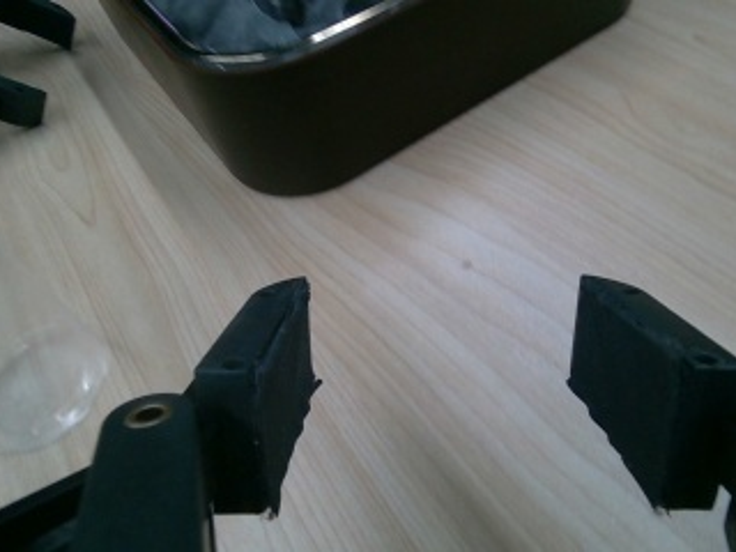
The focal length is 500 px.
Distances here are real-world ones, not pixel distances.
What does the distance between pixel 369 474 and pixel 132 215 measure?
0.162 meters

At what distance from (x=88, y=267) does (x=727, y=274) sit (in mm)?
252

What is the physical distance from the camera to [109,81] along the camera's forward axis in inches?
12.04

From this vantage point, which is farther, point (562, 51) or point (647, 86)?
point (562, 51)

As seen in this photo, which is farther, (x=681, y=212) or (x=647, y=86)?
(x=647, y=86)

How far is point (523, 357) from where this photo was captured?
16.5cm

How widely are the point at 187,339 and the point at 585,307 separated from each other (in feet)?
0.487

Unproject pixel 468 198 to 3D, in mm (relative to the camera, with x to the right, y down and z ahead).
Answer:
(42, -32, 207)

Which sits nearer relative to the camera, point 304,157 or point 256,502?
point 256,502

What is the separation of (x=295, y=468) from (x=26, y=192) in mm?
205

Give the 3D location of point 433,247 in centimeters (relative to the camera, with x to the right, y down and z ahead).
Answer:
(2.6, -1.1, 19.7)

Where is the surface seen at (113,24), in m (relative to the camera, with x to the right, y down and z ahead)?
(-0.157, -0.156, 0.318)

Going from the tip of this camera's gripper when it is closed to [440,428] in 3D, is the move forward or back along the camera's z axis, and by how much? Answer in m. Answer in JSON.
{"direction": "forward", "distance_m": 0.045}

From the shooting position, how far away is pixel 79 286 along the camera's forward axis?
215 mm

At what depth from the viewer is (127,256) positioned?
221mm

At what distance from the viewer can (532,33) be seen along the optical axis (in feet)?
0.746

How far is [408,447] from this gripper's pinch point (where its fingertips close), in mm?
64

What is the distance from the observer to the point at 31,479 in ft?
0.562

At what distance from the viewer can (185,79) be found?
0.627 feet

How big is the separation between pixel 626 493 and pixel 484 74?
18.0 centimetres

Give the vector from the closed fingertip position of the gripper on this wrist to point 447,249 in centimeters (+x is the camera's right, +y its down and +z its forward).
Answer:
(1.5, -1.7, 8.3)

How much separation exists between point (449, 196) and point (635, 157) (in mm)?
81

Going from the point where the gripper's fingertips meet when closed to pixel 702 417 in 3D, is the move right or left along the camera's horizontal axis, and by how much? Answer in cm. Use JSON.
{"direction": "right", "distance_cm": 3.1}

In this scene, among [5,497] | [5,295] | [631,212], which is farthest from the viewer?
[5,295]

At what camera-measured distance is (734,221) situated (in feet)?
0.590

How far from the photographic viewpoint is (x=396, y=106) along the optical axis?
0.689 feet

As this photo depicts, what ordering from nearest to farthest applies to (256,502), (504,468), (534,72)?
(256,502), (504,468), (534,72)
